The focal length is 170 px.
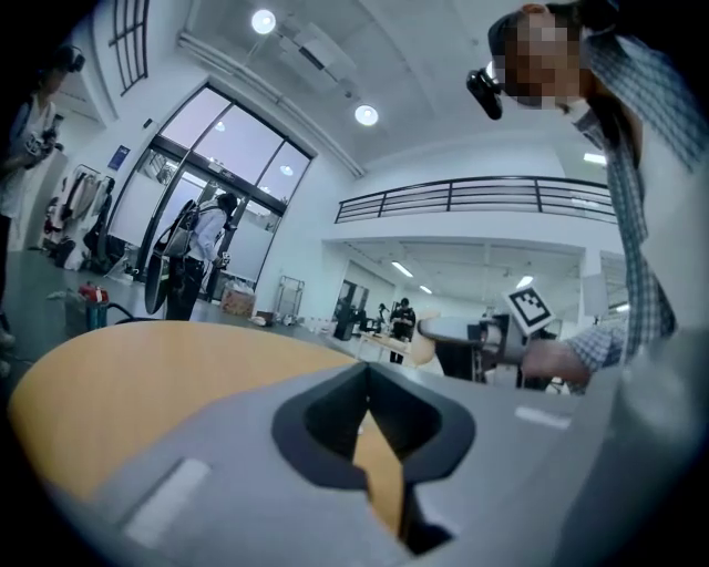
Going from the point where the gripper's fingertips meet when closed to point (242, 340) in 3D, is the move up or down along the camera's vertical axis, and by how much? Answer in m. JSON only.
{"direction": "down", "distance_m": 0.154}

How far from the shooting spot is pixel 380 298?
5684mm

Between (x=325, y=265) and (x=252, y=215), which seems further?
(x=325, y=265)

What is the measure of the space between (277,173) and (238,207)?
117.8cm

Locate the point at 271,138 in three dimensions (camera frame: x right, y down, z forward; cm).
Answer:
(-190.0, -316.8, 280.1)

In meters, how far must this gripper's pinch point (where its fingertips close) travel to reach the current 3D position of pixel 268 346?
0.571

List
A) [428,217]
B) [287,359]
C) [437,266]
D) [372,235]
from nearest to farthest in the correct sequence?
[287,359] → [428,217] → [372,235] → [437,266]

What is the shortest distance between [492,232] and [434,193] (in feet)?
4.248

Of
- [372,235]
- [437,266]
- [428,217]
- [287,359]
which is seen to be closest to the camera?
[287,359]

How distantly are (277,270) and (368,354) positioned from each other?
8.635 ft

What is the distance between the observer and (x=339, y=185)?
4.080m

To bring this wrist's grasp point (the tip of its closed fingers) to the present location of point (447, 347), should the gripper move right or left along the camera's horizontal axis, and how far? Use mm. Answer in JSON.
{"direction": "right", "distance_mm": 119}

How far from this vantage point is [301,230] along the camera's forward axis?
3577mm

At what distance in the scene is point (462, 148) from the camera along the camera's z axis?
2584 millimetres

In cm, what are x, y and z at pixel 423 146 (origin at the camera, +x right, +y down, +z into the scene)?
(147.2, -298.4, 296.6)

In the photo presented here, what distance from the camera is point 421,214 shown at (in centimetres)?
260.0

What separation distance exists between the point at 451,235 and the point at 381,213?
1557 millimetres

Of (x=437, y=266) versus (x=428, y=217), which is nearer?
(x=428, y=217)

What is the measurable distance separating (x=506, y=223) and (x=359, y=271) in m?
3.879

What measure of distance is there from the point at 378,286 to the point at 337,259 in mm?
1860

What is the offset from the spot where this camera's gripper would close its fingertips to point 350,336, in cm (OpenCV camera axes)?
(-20.2, 154.9, 457.3)

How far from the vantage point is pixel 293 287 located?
3.521m

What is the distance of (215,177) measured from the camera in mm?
2244

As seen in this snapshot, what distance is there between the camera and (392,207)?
10.344 ft

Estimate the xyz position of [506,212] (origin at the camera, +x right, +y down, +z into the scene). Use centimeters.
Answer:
(208.0, -96.1, 176.2)

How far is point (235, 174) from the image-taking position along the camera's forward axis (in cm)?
249.1
